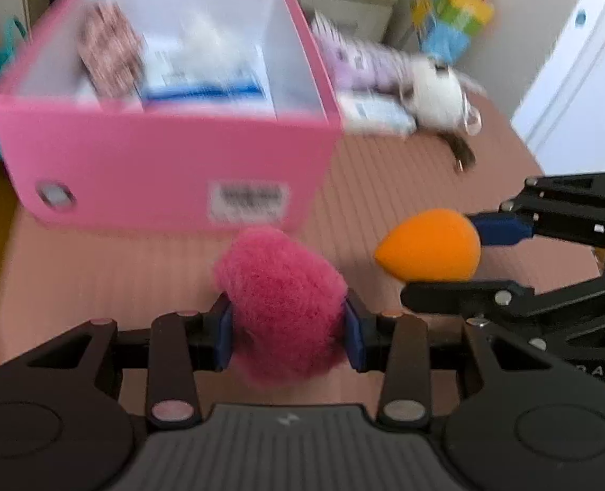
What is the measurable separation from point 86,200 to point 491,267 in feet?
1.07

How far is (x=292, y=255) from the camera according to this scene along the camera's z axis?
0.14 m

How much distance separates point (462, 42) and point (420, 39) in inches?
4.30

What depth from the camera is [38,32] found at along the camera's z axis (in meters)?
0.20

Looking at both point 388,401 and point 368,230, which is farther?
point 368,230

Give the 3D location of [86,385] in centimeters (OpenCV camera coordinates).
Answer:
(-4.0, 2.7, 6.3)

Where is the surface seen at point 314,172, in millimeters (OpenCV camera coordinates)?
(7, -44, 234)

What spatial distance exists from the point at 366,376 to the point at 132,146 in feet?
0.64

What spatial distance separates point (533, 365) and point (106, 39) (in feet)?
1.24

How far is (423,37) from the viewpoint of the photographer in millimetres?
844

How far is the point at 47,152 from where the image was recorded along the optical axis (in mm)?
184

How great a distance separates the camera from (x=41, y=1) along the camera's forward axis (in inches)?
33.99

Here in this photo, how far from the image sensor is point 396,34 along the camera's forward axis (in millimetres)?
1178

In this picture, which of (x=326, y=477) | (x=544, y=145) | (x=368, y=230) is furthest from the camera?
(x=544, y=145)

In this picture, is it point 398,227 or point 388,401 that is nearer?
point 388,401

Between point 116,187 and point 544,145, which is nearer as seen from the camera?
point 116,187

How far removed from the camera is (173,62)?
0.35 meters

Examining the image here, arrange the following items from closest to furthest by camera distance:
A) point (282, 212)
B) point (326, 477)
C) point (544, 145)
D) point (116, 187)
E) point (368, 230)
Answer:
point (326, 477), point (116, 187), point (282, 212), point (368, 230), point (544, 145)

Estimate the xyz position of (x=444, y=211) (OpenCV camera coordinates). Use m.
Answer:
(0.071, -0.016, 0.187)

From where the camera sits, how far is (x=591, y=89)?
2.303 feet

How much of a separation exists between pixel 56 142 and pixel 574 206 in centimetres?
28.2

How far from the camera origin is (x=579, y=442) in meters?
0.05

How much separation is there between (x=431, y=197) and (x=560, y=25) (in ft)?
1.99
